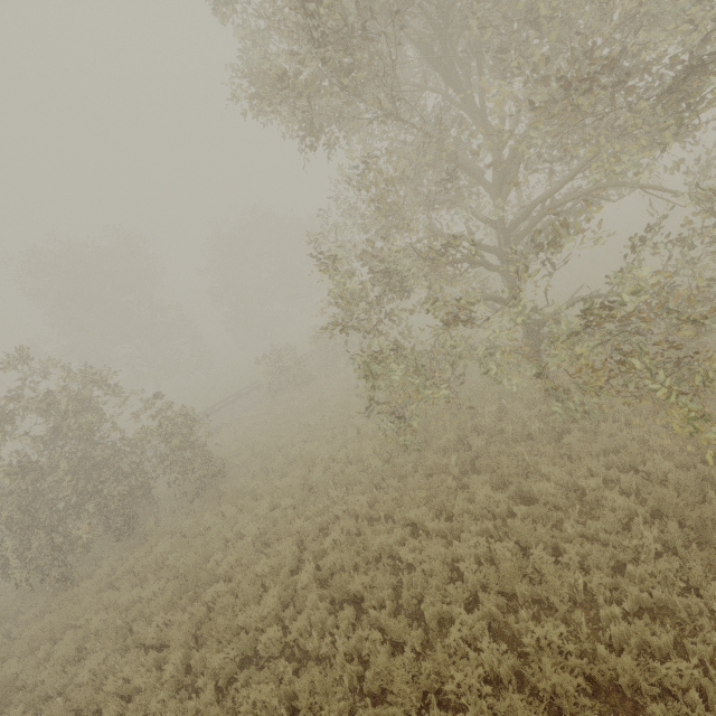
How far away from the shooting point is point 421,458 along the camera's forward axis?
1038 centimetres

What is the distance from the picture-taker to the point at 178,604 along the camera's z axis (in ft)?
29.9

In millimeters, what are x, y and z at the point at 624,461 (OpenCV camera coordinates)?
(6021, 2335, 8078)

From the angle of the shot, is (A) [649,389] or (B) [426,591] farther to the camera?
(B) [426,591]

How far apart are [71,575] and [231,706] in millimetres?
9156

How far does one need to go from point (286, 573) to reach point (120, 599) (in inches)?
210

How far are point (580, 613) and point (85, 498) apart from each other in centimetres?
1449

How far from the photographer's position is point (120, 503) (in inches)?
489

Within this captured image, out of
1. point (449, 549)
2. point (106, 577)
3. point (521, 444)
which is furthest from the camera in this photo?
point (106, 577)

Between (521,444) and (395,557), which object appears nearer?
(395,557)

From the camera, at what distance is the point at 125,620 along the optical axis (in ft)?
29.7

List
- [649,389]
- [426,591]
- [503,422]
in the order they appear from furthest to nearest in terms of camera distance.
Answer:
1. [503,422]
2. [426,591]
3. [649,389]

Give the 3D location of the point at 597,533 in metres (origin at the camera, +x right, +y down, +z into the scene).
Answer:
(4.59, 3.35, 6.85)

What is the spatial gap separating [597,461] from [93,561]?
16.5 meters

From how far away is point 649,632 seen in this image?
5.07 metres

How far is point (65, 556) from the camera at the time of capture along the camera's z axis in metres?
11.8

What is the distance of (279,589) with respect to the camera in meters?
8.01

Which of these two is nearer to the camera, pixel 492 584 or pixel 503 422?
pixel 492 584

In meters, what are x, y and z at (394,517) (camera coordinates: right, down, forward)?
(0.91, 3.98, 8.93)

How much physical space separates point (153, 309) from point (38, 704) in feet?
90.6

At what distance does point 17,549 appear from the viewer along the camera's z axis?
38.2 ft

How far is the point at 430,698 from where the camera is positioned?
5.52 meters

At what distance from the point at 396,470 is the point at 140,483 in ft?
29.9
